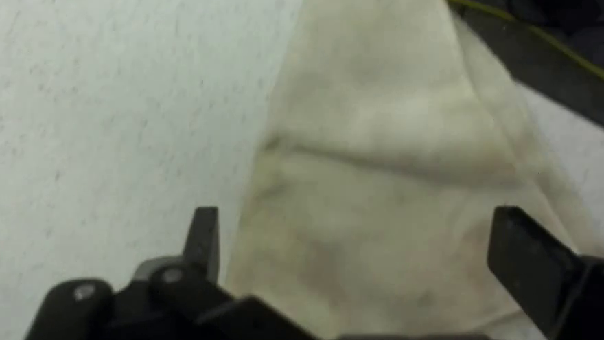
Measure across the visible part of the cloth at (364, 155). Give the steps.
Physical span ≈ 17.7 cm
Edges: (235, 242), (501, 64)
Span in the image = sqrt((501 - 235)^2 + (242 - 64)^2) = 320 px
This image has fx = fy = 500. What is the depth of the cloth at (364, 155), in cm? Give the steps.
Distance = focal length * physical span / span in the image = 500 * 17.7 / 320 = 27.7 cm
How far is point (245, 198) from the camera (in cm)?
30.2
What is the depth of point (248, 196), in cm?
30.1
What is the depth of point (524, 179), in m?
0.28
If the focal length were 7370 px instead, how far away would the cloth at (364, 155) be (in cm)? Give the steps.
Distance = focal length * physical span / span in the image = 7370 * 17.7 / 320 = 407.7 cm
